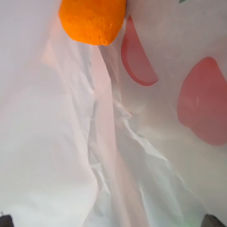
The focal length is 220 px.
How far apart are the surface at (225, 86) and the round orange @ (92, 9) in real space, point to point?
10.9 centimeters

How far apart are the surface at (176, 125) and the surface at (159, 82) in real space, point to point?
4.1 centimeters

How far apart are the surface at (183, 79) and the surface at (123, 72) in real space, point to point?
8.9 centimeters

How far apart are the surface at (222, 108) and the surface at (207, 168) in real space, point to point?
6.5 centimeters

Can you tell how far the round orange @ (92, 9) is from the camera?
16.7 centimeters

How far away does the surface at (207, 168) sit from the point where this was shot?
19.8 centimeters

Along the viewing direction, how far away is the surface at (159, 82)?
20.2 centimeters

